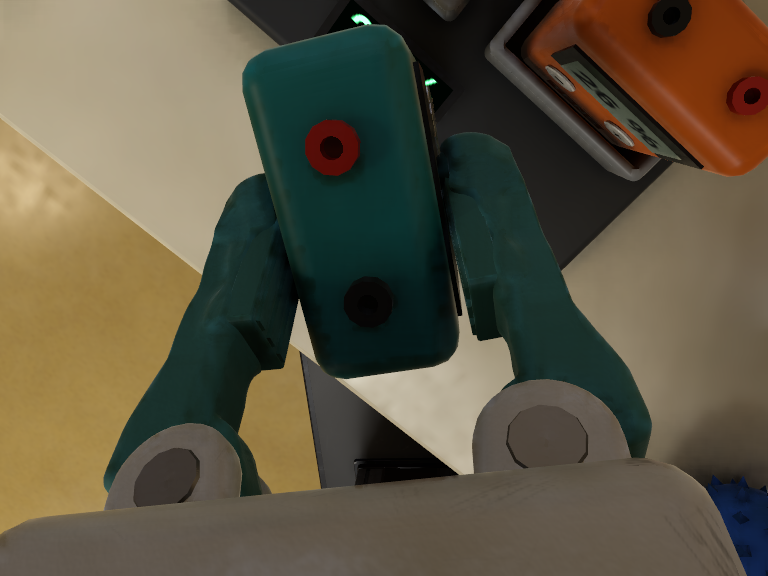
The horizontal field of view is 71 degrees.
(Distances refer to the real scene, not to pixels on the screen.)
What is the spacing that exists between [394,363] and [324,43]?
58 millimetres

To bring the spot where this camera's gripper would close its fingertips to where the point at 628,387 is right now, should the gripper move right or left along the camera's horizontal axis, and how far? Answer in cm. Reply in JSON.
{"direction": "right", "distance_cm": 3.4}

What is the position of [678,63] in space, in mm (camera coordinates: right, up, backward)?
(72, 55, -132)

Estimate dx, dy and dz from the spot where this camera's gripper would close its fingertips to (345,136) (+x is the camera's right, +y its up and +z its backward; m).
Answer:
(-0.003, 0.005, 0.034)

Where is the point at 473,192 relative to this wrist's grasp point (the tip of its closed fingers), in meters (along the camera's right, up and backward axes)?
(0.020, -0.002, 0.021)

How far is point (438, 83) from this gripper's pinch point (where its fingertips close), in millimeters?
147

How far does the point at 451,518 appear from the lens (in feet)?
0.151

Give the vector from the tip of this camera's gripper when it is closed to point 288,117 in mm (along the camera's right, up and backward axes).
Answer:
(-13, 9, 31)

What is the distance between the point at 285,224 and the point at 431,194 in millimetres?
27

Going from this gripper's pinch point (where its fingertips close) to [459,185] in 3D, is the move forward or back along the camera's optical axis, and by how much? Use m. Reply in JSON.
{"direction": "back", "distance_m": 0.020}

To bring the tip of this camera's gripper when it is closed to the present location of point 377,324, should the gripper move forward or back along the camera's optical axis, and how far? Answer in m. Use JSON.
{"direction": "back", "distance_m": 0.023}

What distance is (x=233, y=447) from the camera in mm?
78

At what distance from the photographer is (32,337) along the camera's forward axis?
4.580ft

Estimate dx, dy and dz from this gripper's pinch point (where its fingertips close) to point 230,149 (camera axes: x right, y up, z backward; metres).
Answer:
(-0.080, 0.055, -0.171)

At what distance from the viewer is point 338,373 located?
0.107 meters

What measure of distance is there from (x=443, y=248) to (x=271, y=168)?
1.35 inches

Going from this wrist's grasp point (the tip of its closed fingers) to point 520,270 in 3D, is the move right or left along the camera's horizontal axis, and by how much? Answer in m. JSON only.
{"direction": "right", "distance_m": 0.025}

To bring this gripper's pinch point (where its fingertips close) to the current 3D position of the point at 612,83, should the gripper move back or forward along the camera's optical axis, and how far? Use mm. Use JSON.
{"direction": "forward", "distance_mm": 25}

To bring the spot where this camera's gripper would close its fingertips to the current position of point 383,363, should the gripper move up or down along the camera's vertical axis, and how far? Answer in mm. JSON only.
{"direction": "down", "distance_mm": 35}

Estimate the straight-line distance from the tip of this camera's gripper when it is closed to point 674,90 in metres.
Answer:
0.082
